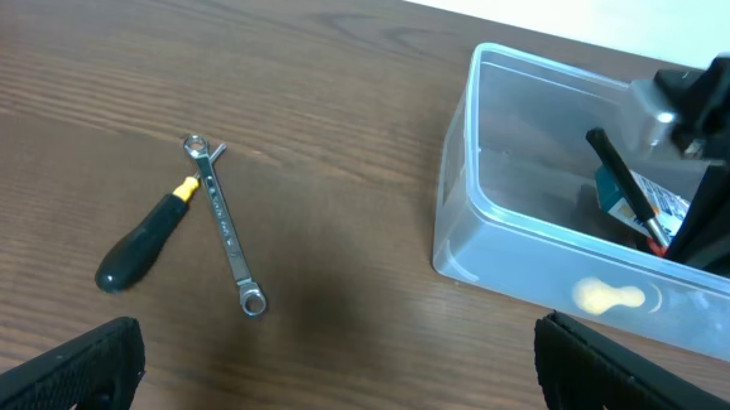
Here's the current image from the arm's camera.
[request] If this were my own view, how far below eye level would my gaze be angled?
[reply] 51 deg
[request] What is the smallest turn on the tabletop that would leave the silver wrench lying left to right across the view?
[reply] 61 deg
